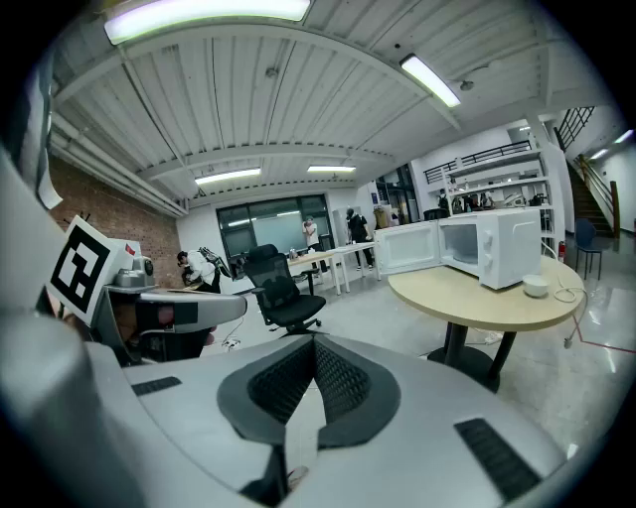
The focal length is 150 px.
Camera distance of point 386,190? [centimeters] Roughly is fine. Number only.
519
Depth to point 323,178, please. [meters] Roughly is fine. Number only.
4.43
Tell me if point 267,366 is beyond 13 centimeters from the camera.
No.
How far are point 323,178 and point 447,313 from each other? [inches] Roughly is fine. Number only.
194
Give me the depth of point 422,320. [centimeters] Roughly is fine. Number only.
136
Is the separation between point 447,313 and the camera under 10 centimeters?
No.
